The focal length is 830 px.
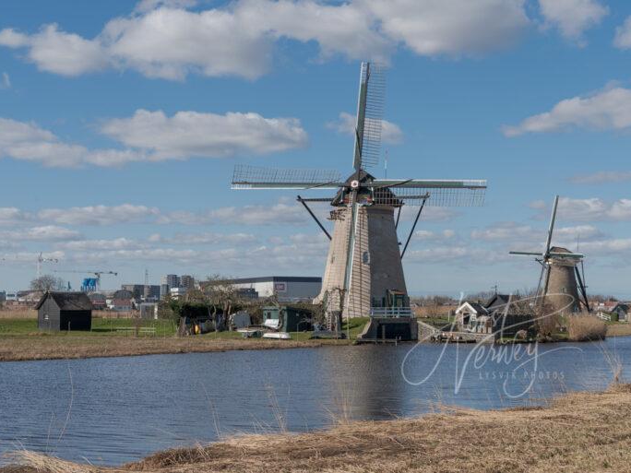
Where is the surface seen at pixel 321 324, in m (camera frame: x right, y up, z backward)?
(0.36, -5.18, -49.31)

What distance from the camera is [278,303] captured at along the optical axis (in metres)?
54.0

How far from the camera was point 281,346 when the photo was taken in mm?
43924

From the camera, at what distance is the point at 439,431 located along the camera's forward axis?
12.3 m

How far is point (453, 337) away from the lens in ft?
169

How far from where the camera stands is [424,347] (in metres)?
47.2

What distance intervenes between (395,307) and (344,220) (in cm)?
606

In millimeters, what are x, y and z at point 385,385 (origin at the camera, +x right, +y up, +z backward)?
(2062, -4423, -24654)

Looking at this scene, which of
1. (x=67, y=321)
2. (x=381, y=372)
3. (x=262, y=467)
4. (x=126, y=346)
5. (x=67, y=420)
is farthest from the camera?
(x=67, y=321)

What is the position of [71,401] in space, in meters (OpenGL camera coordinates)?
(-5.87, -3.97, -20.10)

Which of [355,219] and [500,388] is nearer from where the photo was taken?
[500,388]

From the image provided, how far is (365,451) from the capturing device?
10862 mm

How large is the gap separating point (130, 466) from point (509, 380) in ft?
55.6

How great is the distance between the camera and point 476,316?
55750mm

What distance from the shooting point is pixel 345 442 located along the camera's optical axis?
11.6 meters

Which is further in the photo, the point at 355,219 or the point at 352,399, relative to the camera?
the point at 355,219

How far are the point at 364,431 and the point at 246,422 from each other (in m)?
4.65

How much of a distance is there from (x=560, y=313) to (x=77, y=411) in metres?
46.1

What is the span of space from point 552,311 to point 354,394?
38387 mm

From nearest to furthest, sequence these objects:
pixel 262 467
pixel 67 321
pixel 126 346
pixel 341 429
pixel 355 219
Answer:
1. pixel 262 467
2. pixel 341 429
3. pixel 126 346
4. pixel 355 219
5. pixel 67 321

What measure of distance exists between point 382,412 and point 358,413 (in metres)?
0.60

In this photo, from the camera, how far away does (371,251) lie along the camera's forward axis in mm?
48348

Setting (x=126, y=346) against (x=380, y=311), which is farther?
(x=380, y=311)
